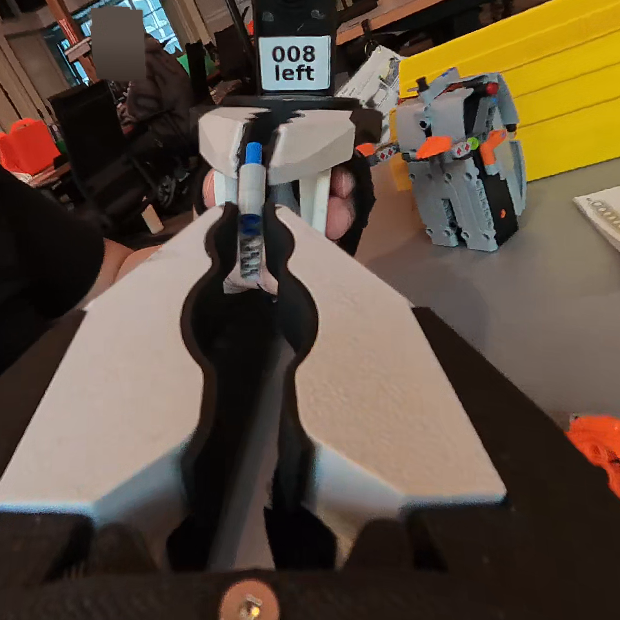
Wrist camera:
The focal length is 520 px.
Work out whether the spot at pixel (33, 266) or the spot at pixel (616, 317) is the more distant one.
The spot at pixel (33, 266) is farther.
Work out whether the spot at pixel (370, 225) or the spot at pixel (346, 59) is the more distant one.
The spot at pixel (346, 59) is farther.
Work out whether the spot at pixel (404, 479) or the spot at pixel (572, 27) is the more distant one.
The spot at pixel (572, 27) is farther.
Tell me the distance from the camera to the spot at pixel (99, 208).
About 231.4 centimeters from the camera.
What is the direct line distance between the spot at pixel (572, 27) and the spot at pixel (370, 225)?
The distance is about 30.1 centimeters.
